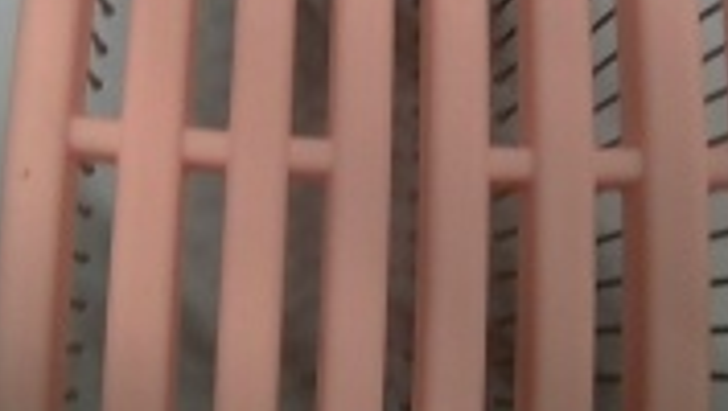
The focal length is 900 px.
### Tell me if pixel (150,355) is beyond 0.1 m from the camera.
(A) No
(B) Yes
(A) No

### What's the straight distance from pixel (536,371) over to pixel (429,137)?
(A) 0.005 m
(B) 0.024 m
(C) 0.011 m
(B) 0.024 m

### Find the depth of pixel (392,310).
(A) 0.107 m
(B) 0.221 m
(C) 0.051 m
(A) 0.107 m

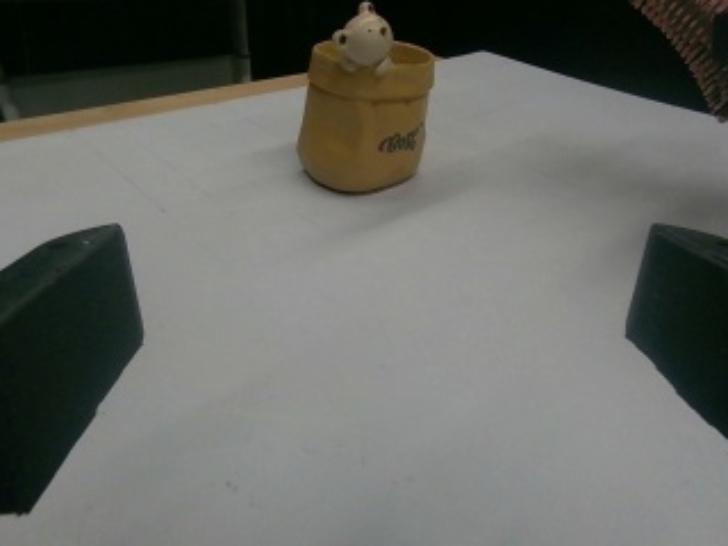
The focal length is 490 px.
### Tell me if pixel (551,353) is beyond 0.5 m from the camera.
(A) Yes
(B) No
(B) No

### What's the straight distance from pixel (78,98) over to pixel (415,217)?
(A) 0.331 m
(B) 0.727 m
(C) 1.595 m
(D) 3.500 m
(C) 1.595 m

### Find the depth of pixel (640,476).
(A) 0.272 m
(B) 0.166 m
(C) 0.446 m
(D) 0.730 m
(B) 0.166 m

